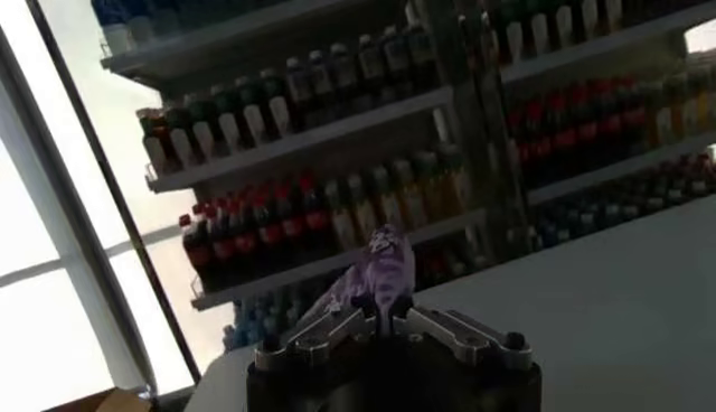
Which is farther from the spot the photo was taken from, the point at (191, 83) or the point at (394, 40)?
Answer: point at (191, 83)
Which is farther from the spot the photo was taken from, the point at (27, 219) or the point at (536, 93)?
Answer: point at (27, 219)
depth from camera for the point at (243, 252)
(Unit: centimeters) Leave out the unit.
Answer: 107.1
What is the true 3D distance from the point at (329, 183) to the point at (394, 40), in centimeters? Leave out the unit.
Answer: 44.1
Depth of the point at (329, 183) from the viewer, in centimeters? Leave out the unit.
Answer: 111.7
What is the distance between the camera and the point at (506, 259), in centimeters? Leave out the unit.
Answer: 103.6
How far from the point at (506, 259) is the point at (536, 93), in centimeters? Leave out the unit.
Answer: 62.2
